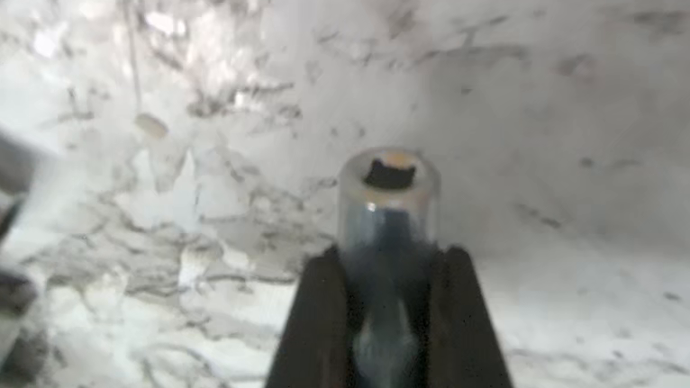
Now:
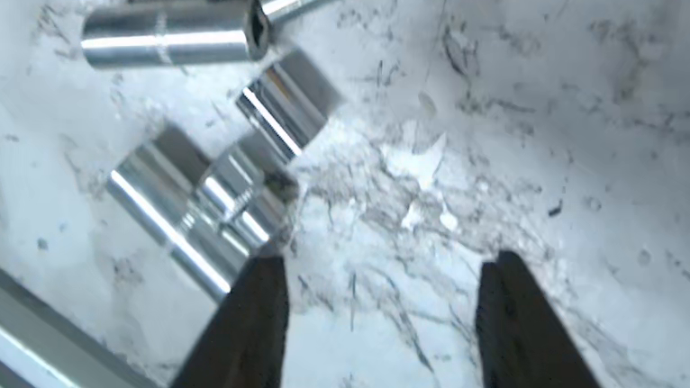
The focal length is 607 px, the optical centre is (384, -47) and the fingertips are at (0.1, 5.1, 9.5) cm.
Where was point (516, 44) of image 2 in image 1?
[238, 5]
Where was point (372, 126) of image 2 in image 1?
[93, 177]
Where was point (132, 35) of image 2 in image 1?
out of view
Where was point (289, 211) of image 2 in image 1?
[29, 317]
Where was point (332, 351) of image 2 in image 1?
out of view
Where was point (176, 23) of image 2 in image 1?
out of view
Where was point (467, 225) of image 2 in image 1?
[261, 256]
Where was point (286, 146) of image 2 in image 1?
out of view
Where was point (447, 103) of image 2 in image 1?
[177, 114]
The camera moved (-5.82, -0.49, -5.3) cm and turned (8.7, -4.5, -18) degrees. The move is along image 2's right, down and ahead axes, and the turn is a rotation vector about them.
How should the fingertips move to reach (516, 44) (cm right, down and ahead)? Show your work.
Same point in image 1: (238, 5)
Lens distortion: small
Corrected for the turn = (238, 5) rotated by (-8.7, 4.5, 18) degrees = (261, 56)
Disparity in x = 261 − 516 = -255 px
Pixels from centre = 261 − 384 = -123 px
Depth = (focal length × move right − pixels from centre × move ahead) / disparity = (607 × (-5.82) − (-123) × (-5.3)) / (-255) = (-3532.74 − 651.9) / (-255) = -4184.64 / (-255) = 16.4 cm
Right of the camera ≈ 3.6 cm
Down from the camera ≈ 2.3 cm
From the fingertips = (right, down, depth) − fingertips = (3.6, 2.3, 16.4) − (0.1, 5.1, 9.5) = (3.5, -2.8, 6.9) cm
Between the fingers? no
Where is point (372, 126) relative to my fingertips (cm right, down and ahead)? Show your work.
Same point in image 1: (93, 177)
Lens distortion: small
Corrected for the turn = (93, 177) rotated by (-8.7, 4.5, 18) degrees = (65, 177)
Disparity in x = 65 − 372 = -307 px
Pixels from centre = 65 − 384 = -319 px
Depth = (focal length × move right − pixels from centre × move ahead) / disparity = (607 × (-5.82) − (-319) × (-5.3)) / (-307) = (-3532.74 − 1690.7) / (-307) = -5223.44 / (-307) = 17.0 cm
Right of the camera ≈ -0.3 cm
Down from the camera ≈ 4.5 cm
From the fingertips = (right, down, depth) − fingertips = (-0.3, 4.5, 17.0) − (0.1, 5.1, 9.5) = (-0.4, -0.6, 7.5) cm
Between the fingers? no
